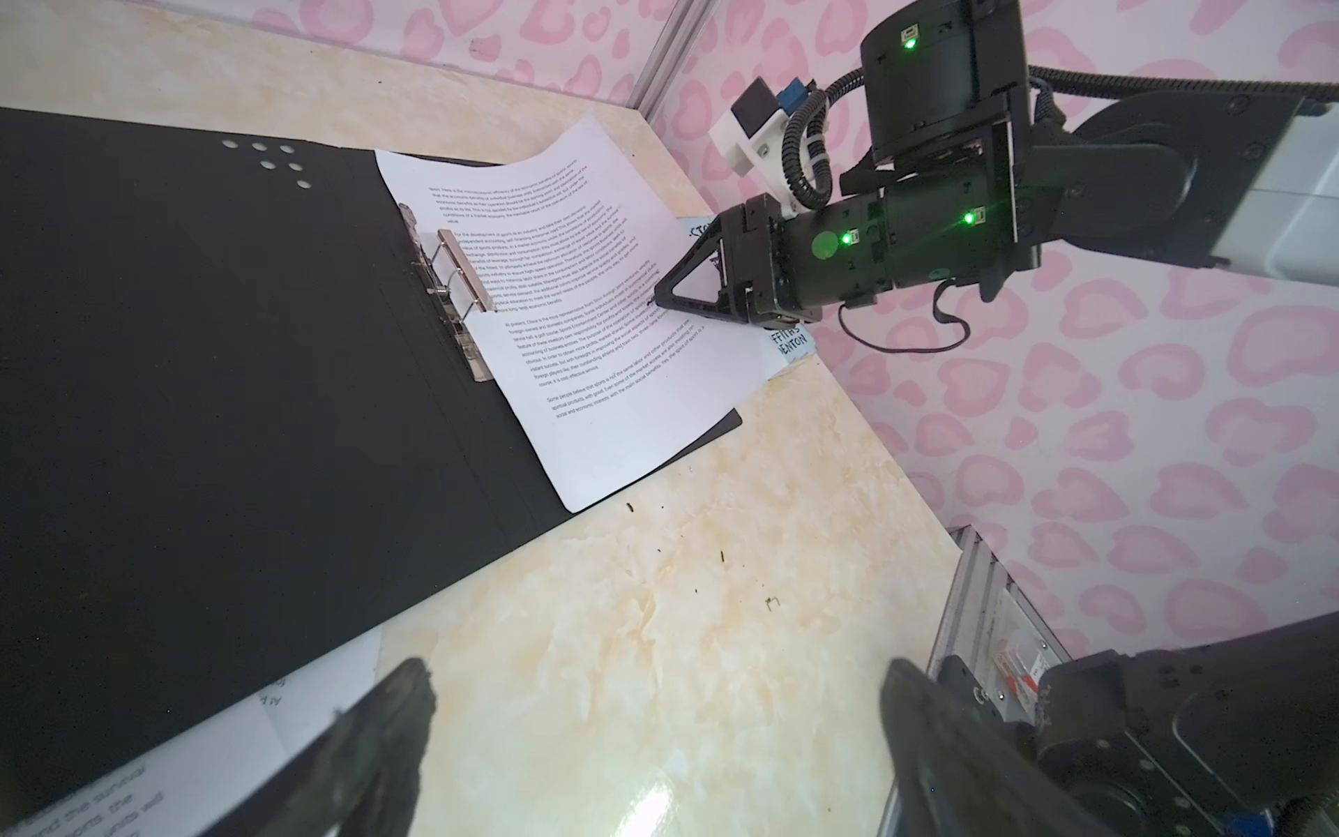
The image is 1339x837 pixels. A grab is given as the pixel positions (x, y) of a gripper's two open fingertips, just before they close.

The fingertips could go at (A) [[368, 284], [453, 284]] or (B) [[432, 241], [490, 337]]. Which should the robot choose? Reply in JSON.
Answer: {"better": "B", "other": "finger_hits_object"}

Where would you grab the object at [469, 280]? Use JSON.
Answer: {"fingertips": [[391, 269], [500, 298]]}

